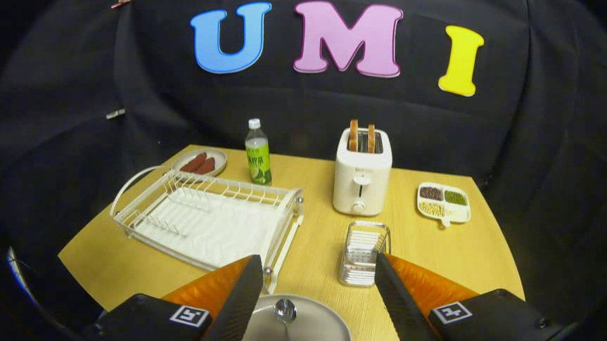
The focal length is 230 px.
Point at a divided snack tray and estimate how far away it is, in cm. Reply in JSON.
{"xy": [443, 201], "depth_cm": 53.2}
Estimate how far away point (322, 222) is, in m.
0.50
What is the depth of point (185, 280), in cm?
32.8
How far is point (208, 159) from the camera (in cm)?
72.7
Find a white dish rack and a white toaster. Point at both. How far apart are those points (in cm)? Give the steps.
White dish rack: at (209, 216), depth: about 49.5 cm
White toaster: at (362, 173), depth: about 45.9 cm
Offset in the image plane: about 37.0 cm
Depth offset = 49.5 - 45.9 = 3.6 cm
Straight-line distance = sqrt(offset in the image plane^2 + depth offset^2) = sqrt(37.0^2 + 3.6^2) = 37.2 cm
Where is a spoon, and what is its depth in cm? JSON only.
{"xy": [286, 337], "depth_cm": 25.4}
